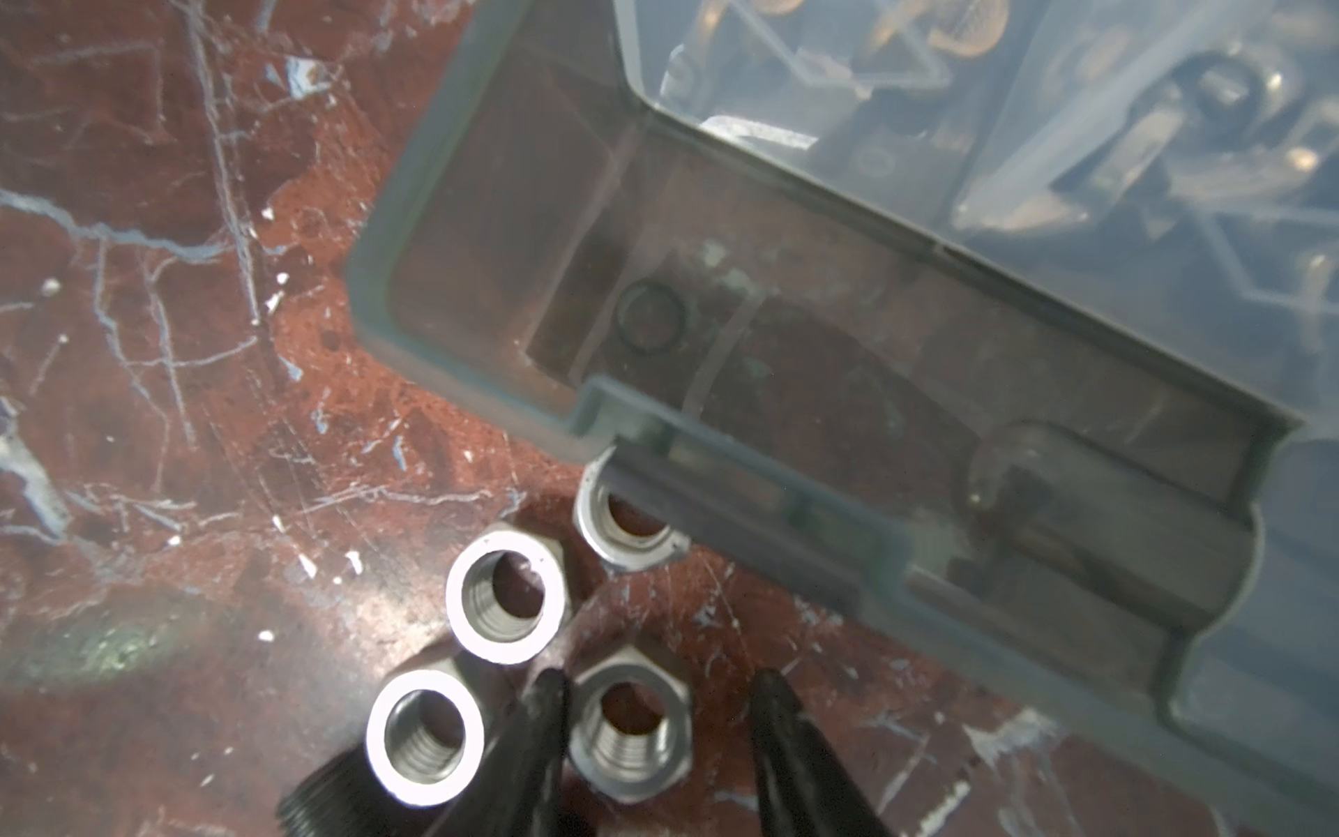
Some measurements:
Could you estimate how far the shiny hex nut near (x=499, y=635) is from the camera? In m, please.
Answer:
0.092 m
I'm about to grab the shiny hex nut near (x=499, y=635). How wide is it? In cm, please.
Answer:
2.4 cm
